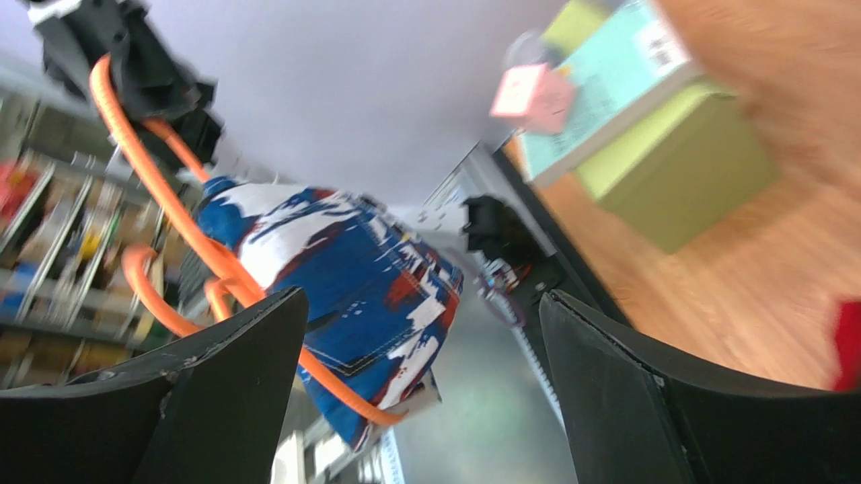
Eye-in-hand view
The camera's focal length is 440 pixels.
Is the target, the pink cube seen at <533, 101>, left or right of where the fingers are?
right
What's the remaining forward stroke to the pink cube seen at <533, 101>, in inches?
13.0
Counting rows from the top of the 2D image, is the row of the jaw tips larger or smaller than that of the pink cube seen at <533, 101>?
larger
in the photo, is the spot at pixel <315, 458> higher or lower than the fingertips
lower
